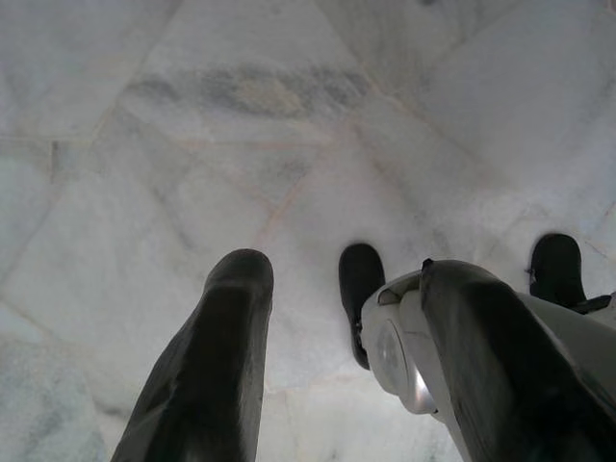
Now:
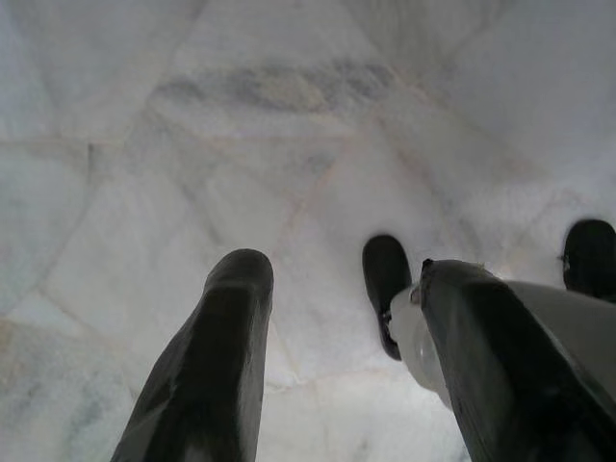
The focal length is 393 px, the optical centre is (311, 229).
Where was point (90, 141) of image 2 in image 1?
[55, 138]
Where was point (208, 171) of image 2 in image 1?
[180, 175]
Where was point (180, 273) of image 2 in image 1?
[149, 279]
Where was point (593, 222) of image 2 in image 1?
[558, 237]
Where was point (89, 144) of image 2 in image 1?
[54, 142]
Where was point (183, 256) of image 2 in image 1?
[152, 261]
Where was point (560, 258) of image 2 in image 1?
[527, 271]
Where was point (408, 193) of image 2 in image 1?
[383, 203]
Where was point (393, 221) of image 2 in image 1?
[369, 230]
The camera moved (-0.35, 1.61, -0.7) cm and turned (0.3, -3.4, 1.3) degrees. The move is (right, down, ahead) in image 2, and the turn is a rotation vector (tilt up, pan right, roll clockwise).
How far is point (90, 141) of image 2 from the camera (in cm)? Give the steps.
In image 1: (55, 138)
Lens distortion: small
With the camera's turn undone = (55, 138) rotated by (-0.3, 3.4, -1.3) degrees = (85, 149)
Shift in y = 149 − 141 = 8 px, too small to triangulate
Depth by eye ≈ 67.9 cm
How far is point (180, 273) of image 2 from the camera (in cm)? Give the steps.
In image 1: (149, 279)
Lens distortion: small
With the camera's turn undone = (149, 279) rotated by (-0.3, 3.4, -1.3) degrees = (177, 283)
Shift in y = 283 − 273 = 10 px
Pixels from centre = 283 − 229 = 54 px
Depth = (focal length × move down − pixels from centre × move ahead) / shift = (393 × 1.61 − 54 × (-0.7)) / 10 = (632.73 − (-37.8)) / 10 = 670.53 / 10 = 67.1 cm
